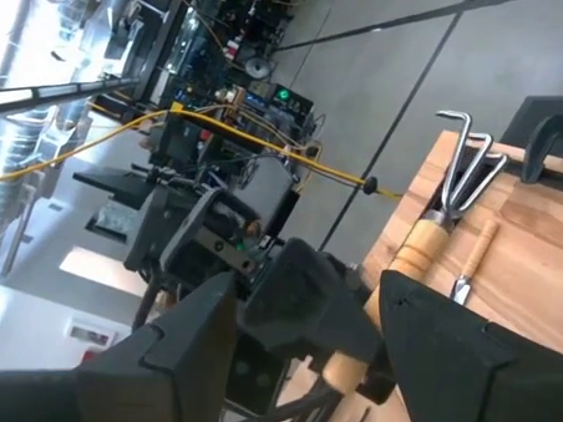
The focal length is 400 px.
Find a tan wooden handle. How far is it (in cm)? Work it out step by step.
Pixel: (490, 230)
Endpoints: (466, 276), (494, 220)
Size in the image = √((494 − 466)² + (276 − 220)²) = 63 px
Real size ≈ 9.4 cm
Depth = focal length × real size ÷ size in the image = 400 × 9.4 ÷ 63 = 59.7 cm
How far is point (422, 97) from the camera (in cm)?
257.7
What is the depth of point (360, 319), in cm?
18.9
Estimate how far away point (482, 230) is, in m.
0.622
